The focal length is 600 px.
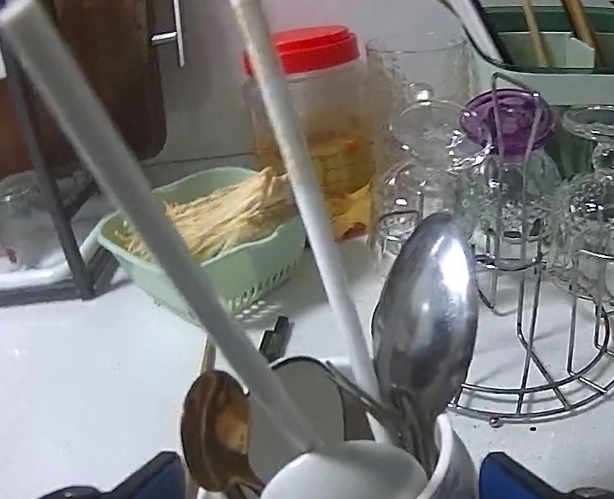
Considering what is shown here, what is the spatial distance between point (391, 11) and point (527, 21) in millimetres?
123

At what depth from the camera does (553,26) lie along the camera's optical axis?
1.498 ft

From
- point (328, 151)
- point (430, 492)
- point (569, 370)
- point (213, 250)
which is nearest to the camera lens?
point (430, 492)

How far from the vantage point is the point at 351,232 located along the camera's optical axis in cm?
50.9

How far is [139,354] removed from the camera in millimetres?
407

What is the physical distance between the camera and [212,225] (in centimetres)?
40.4

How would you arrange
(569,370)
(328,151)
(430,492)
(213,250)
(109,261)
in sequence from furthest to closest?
1. (109,261)
2. (328,151)
3. (213,250)
4. (569,370)
5. (430,492)

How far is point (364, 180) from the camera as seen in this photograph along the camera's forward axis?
49.6 centimetres

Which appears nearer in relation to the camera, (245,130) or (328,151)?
(328,151)

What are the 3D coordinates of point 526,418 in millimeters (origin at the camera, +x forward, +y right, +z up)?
(305, 119, -90)

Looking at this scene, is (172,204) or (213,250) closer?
(213,250)

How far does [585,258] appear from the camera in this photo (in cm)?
35.2

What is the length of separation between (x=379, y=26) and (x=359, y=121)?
0.102 m

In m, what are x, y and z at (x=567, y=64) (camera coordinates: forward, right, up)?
(0.425, 0.198, 0.147)

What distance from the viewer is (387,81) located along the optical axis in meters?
0.445

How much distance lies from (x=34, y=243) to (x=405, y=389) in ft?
1.507

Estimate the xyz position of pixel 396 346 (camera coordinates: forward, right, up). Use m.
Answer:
(0.146, 0.022, -0.024)

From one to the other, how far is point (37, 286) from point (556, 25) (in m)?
0.489

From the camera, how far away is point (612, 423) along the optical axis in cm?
29.1

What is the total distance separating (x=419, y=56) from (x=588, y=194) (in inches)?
6.43

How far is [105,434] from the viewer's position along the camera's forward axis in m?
0.340

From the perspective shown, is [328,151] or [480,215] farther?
[328,151]

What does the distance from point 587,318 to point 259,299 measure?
8.97 inches
